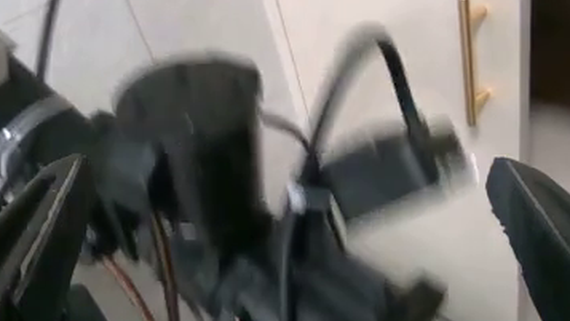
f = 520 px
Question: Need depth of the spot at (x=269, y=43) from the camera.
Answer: Close to 87.2 cm.

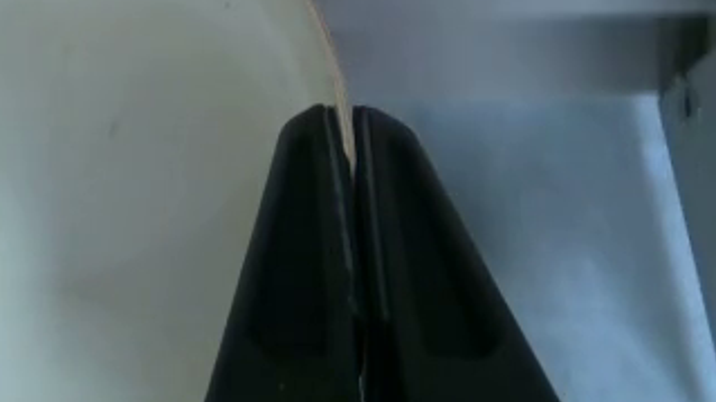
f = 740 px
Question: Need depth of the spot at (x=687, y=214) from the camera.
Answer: Close to 78.8 cm.

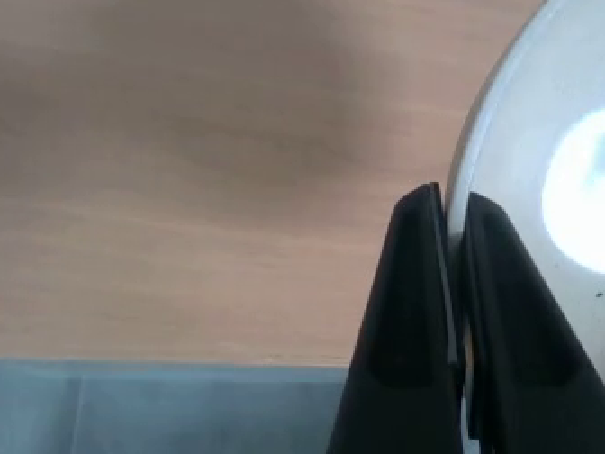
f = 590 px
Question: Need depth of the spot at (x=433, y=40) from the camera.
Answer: Close to 35.8 cm.

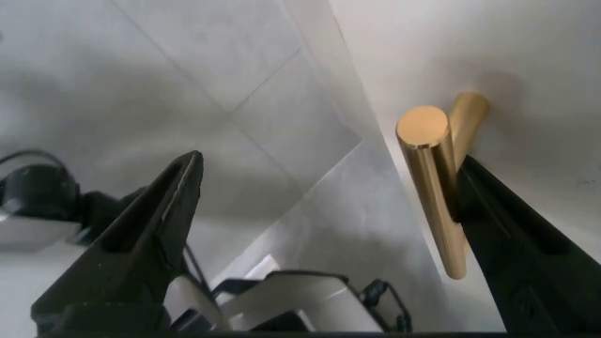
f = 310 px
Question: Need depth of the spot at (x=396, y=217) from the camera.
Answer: Close to 79.2 cm.

